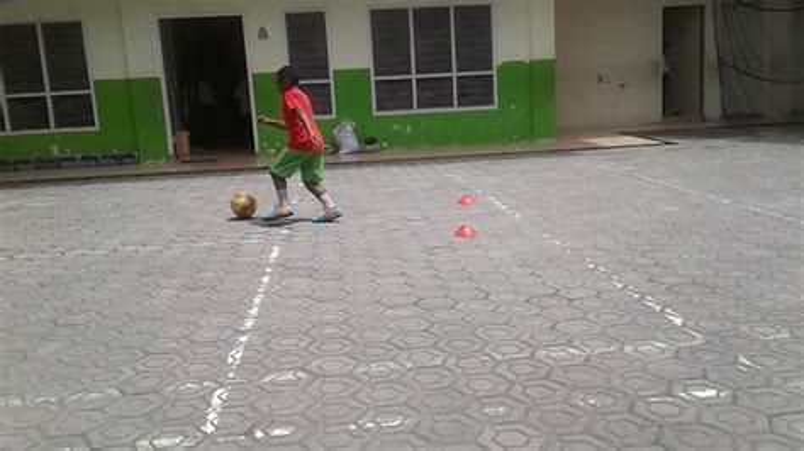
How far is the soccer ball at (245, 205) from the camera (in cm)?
861.7
